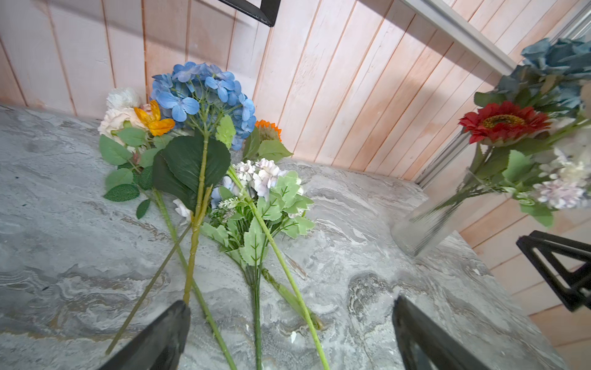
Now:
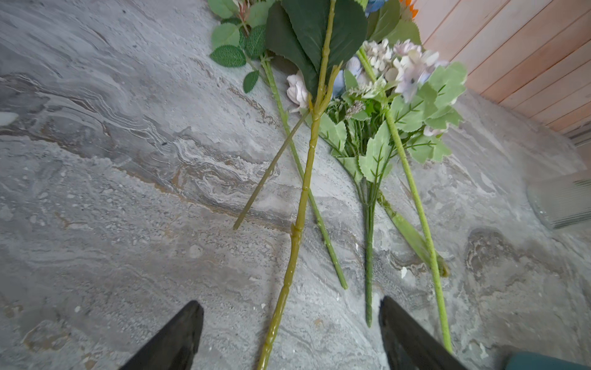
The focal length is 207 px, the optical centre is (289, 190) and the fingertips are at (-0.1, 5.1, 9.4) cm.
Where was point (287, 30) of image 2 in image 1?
[166, 171]
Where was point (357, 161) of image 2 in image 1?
[239, 251]
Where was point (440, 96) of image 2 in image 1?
[287, 193]
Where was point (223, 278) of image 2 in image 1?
out of view
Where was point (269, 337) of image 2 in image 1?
out of view
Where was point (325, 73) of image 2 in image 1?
[202, 194]
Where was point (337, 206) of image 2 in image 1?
[227, 295]
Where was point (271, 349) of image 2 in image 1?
out of view
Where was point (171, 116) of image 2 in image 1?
[57, 259]
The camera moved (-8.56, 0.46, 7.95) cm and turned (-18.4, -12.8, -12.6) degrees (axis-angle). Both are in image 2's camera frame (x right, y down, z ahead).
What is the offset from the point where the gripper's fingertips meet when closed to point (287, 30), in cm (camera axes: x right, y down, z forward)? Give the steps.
Match in image 1: (166, 171)
Lens distortion: small
With the camera's turn undone = (166, 171) rotated by (18.4, 12.8, 12.6) degrees = (227, 83)
Shift in x = 227 - 287 = -60 px
Pixels from centre = 227 - 289 = -62 px
Depth = (focal length · move right - pixels from centre · move ahead) / shift = (207 · (-8.56) - (-62) · 7.95) / (-60) = (-1771.92 - (-492.9)) / (-60) = -1279.02 / (-60) = 21.3 cm
Right of the camera ≈ -0.2 cm
Down from the camera ≈ -15.4 cm
From the fingertips = (right, down, depth) - fingertips = (-0.2, -15.4, 21.3) - (-0.1, 5.1, 9.4) = (-0.1, -20.5, 11.9) cm
Between the fingers? no
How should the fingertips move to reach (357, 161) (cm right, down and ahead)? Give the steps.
Match in image 1: (239, 251)
Lens distortion: small
With the camera's turn undone = (239, 251) rotated by (18.4, 12.8, 12.6) degrees = (283, 176)
Shift in x = 283 - 357 = -74 px
Pixels from centre = 283 - 289 = -6 px
Depth = (focal length · move right - pixels from centre · move ahead) / shift = (207 · (-8.56) - (-6) · 7.95) / (-74) = (-1771.92 - (-47.7)) / (-74) = -1724.22 / (-74) = 23.3 cm
Right of the camera ≈ 7.7 cm
Down from the camera ≈ -3.1 cm
From the fingertips = (right, down, depth) - fingertips = (7.7, -3.1, 23.3) - (-0.1, 5.1, 9.4) = (7.8, -8.2, 13.9) cm
Between the fingers? no
